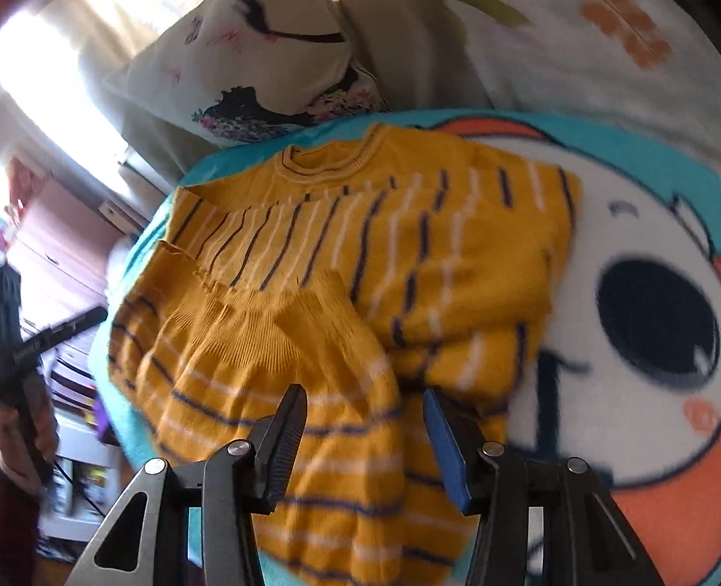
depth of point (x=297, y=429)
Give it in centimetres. 9.5cm.
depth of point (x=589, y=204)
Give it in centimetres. 15.7cm.
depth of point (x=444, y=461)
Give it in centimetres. 7.8cm.
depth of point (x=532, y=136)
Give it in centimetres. 21.3cm.
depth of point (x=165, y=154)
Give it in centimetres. 46.1cm.
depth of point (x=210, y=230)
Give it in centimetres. 29.3cm.
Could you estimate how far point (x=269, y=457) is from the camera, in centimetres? 7.1cm.
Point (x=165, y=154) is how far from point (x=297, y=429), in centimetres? 62.2cm.
